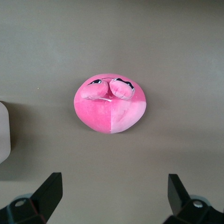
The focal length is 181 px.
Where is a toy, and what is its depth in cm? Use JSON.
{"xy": [109, 104], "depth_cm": 42.4}
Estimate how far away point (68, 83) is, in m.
0.541
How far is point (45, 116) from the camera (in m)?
0.553
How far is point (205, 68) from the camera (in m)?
0.541
